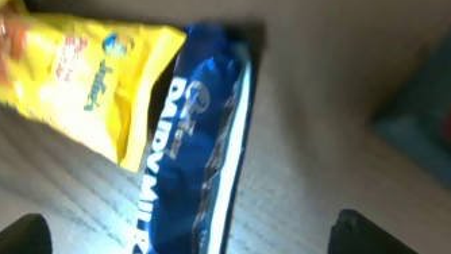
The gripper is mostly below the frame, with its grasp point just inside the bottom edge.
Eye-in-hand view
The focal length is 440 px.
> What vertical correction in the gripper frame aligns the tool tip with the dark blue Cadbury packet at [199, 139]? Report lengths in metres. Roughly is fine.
down by 0.03 m
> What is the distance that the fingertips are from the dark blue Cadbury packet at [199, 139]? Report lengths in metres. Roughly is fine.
0.09 m
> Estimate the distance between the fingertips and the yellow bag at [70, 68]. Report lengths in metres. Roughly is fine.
0.12 m
